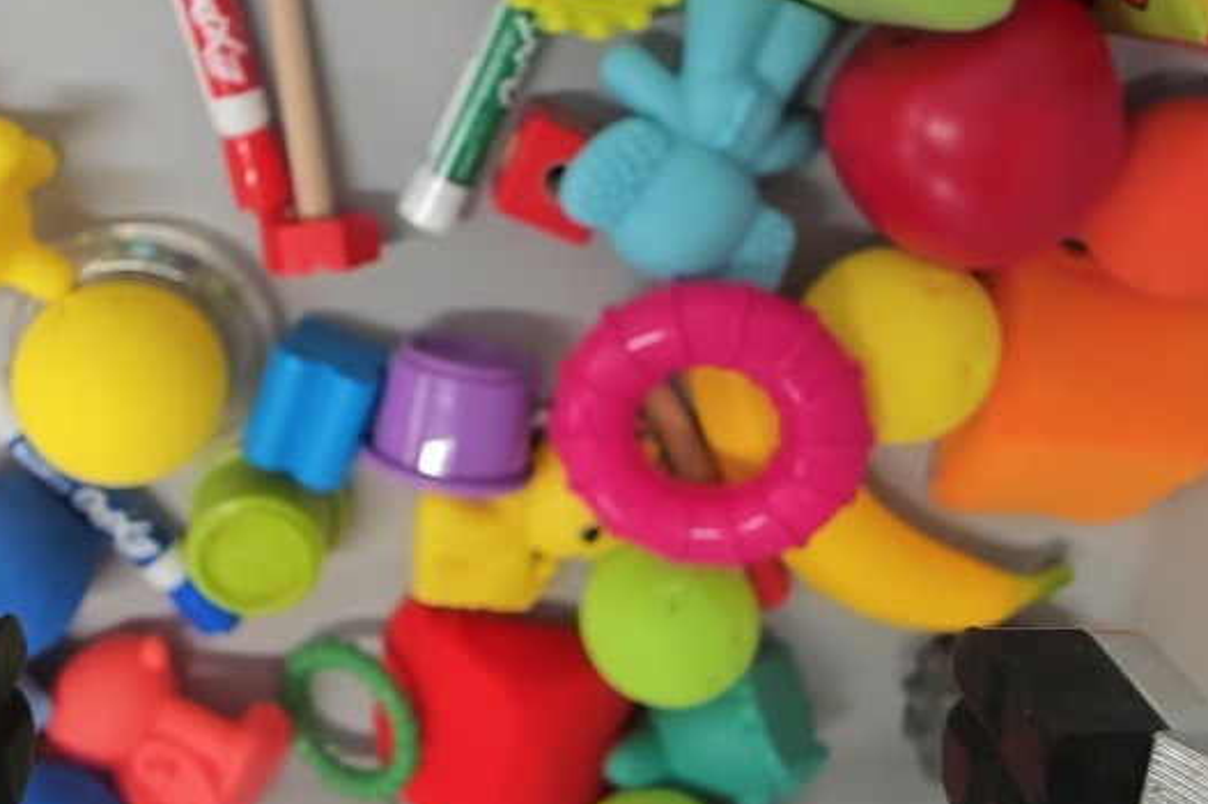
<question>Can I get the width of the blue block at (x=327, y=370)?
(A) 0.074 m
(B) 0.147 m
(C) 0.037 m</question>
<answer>(C)</answer>
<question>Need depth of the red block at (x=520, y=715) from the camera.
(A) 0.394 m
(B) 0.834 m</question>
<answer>(A)</answer>
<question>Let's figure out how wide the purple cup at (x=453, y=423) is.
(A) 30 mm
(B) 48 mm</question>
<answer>(B)</answer>
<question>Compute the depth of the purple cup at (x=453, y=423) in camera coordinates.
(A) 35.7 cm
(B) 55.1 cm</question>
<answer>(A)</answer>
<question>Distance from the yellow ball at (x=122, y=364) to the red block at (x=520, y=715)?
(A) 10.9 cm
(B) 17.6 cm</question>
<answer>(B)</answer>
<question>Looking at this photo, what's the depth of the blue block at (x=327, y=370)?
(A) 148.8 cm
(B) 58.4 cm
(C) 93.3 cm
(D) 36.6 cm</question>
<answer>(D)</answer>
